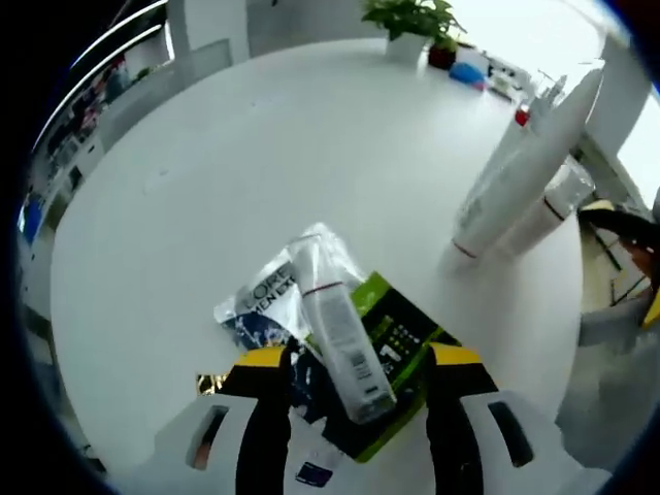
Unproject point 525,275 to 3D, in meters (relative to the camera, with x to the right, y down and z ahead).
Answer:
(0.185, 0.023, 0.178)

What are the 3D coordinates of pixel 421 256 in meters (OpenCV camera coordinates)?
(0.060, 0.002, 0.180)

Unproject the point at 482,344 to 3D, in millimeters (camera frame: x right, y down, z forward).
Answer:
(108, 75, 147)

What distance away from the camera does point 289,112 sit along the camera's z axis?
0.927 ft

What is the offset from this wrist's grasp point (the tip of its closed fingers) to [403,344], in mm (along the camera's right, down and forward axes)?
(40, 14, 19)

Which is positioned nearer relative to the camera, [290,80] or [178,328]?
[178,328]

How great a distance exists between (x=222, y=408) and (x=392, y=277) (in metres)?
0.145

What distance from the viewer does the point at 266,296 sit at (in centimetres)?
15.4

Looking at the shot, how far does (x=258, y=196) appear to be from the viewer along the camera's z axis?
0.200 m

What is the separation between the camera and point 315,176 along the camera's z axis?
0.215 m

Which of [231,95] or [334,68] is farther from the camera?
[334,68]

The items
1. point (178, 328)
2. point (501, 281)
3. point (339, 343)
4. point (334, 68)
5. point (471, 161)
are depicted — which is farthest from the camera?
point (334, 68)

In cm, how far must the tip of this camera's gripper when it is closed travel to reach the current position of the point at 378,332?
3.2

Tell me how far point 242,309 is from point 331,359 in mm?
82

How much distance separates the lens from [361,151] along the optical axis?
0.239 m

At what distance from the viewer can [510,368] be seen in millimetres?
136

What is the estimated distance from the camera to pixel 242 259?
0.555 ft

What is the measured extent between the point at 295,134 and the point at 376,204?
155 mm

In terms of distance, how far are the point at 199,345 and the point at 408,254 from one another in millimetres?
191

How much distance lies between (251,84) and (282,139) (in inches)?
12.93

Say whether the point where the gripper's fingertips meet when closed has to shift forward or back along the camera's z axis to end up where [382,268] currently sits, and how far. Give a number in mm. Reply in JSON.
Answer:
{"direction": "forward", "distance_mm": 48}

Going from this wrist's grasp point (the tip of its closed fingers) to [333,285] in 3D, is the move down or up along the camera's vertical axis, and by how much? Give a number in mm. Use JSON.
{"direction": "up", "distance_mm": 32}

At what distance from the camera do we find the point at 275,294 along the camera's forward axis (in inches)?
6.12

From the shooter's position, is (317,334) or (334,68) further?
(334,68)

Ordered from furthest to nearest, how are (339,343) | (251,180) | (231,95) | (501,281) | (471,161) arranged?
(231,95) > (471,161) > (251,180) > (501,281) > (339,343)

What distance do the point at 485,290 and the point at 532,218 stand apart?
77mm

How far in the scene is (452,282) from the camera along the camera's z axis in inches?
6.73
